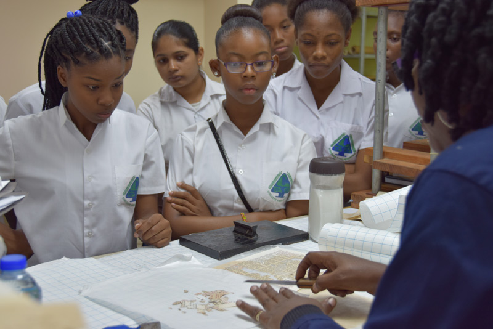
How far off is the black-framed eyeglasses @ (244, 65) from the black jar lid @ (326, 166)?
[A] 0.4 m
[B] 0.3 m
A

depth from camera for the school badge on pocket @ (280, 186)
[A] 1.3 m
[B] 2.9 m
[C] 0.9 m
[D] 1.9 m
D

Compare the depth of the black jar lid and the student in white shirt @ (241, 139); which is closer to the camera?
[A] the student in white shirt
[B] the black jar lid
B

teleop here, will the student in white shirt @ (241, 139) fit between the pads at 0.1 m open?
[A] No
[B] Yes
A

